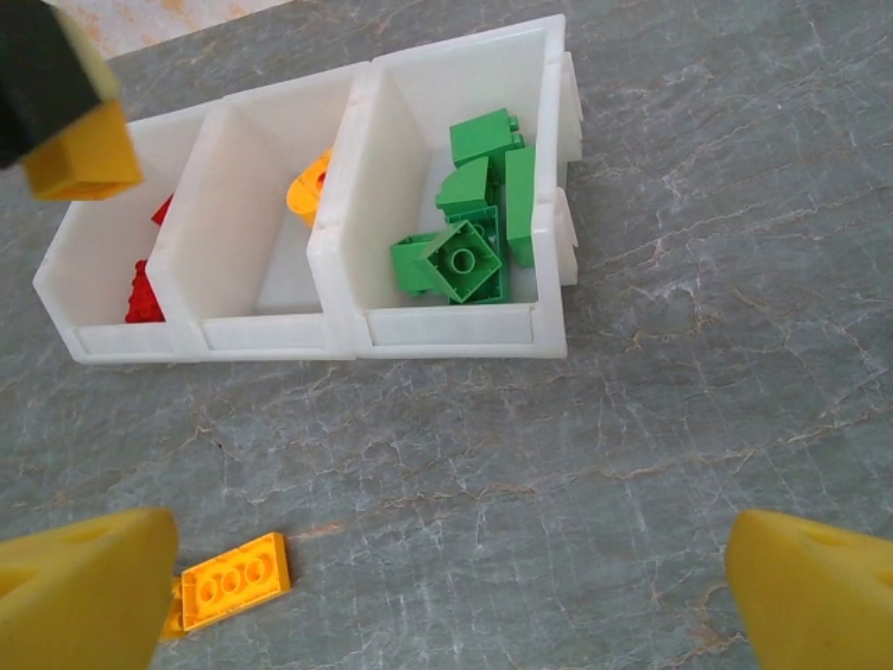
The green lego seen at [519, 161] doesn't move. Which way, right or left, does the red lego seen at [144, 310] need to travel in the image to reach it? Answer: right
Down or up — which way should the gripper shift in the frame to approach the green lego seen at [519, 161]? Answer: up
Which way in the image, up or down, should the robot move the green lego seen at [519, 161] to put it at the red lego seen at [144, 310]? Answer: down
